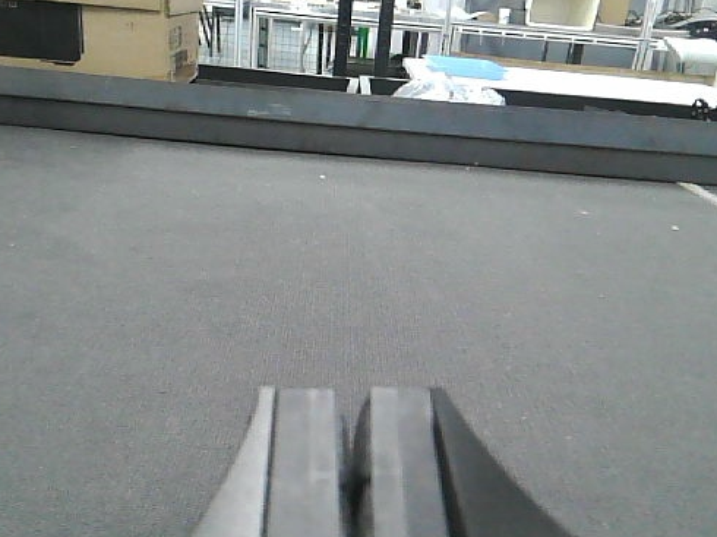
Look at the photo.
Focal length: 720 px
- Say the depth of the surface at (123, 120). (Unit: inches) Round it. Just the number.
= 36
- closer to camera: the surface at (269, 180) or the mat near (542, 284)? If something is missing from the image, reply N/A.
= mat near (542, 284)
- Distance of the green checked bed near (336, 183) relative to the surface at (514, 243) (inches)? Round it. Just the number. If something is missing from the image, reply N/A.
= N/A
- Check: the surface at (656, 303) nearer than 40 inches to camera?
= Yes.
